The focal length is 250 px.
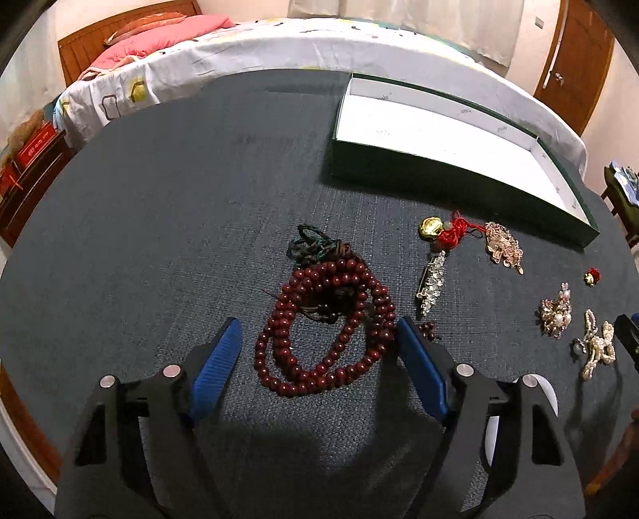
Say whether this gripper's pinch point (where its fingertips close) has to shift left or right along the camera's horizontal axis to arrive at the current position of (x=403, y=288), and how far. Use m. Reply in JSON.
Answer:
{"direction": "right", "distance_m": 0.049}

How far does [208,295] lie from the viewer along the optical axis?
0.129m

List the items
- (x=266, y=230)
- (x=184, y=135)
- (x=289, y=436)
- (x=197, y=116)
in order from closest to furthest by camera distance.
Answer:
(x=289, y=436) → (x=266, y=230) → (x=184, y=135) → (x=197, y=116)

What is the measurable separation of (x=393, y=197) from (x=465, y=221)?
0.059 meters

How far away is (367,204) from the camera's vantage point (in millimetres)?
172

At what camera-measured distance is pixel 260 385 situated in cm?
10.6

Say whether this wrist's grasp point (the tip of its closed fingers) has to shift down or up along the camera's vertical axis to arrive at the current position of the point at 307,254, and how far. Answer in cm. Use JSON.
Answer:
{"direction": "up", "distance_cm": 3.7}

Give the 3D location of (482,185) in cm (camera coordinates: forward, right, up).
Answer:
(15.7, 12.8, 5.7)

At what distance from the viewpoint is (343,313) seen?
127 millimetres

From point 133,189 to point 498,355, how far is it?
0.320 metres

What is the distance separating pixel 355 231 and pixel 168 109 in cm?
35.5

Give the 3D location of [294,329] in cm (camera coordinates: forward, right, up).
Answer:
(12.2, -1.3, -3.7)

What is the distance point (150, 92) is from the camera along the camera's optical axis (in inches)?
18.25

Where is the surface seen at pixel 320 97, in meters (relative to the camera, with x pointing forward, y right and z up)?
(0.281, 0.000, 0.215)

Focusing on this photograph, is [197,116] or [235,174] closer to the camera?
[235,174]

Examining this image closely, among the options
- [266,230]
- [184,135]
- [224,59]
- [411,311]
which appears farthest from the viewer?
[224,59]

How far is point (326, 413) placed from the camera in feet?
0.328

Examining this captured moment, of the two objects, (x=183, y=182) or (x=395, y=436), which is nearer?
(x=395, y=436)

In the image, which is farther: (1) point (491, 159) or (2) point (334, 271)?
(1) point (491, 159)

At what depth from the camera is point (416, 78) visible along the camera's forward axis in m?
0.399

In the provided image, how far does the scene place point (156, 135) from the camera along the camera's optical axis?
9.11 inches

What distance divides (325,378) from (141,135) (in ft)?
1.161

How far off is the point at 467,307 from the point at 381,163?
0.115 m

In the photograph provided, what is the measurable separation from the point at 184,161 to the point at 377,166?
0.177 meters

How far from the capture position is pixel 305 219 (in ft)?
0.529

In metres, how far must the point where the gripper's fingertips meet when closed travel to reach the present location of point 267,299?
0.030

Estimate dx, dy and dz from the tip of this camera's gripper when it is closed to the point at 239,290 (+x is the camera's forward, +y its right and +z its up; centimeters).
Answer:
(0.2, -4.5, 1.7)
